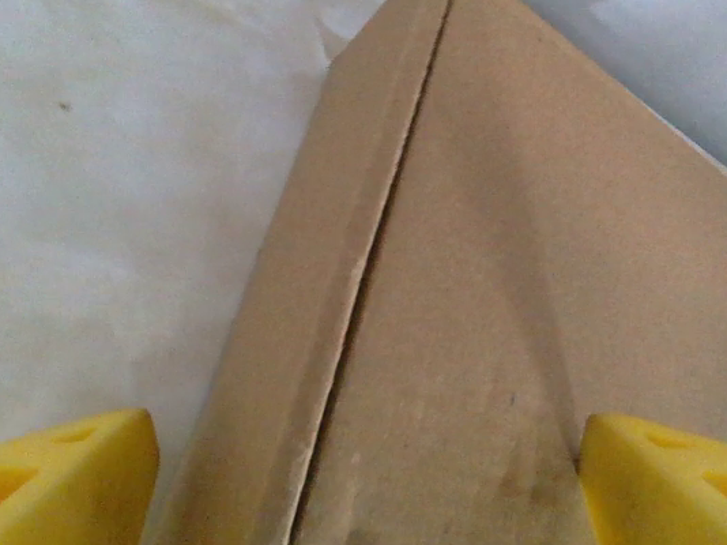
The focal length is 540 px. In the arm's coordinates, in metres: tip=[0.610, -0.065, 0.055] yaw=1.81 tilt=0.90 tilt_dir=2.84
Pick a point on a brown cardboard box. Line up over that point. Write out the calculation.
Brown cardboard box: at (501, 259)
Going straight down, the gripper lands at: (368, 439)
Gap right in the picture ≈ 0.016 m
Gap up in the picture ≈ 0.030 m
Picture right, in the arm's axes = (cos(yaw), sin(yaw)) = (cos(1.81), sin(1.81)) = (-0.237, 0.972)
Picture up, in the arm's axes = (-sin(yaw), cos(yaw)) = (-0.972, -0.237)
Move = gap right * picture right + gap up * picture up = 0.016 * (-0.237, 0.972) + 0.030 * (-0.972, -0.237) = (-0.033, 0.008) m
Target = tip + move = (0.610, -0.065) + (-0.033, 0.008) = (0.577, -0.057) m
Distance to move = sqrt((-0.033)^2 + 0.008^2) = 0.034 m
Lined up before the move (within 0.02 m)? 0.034 >= 0.02, so no
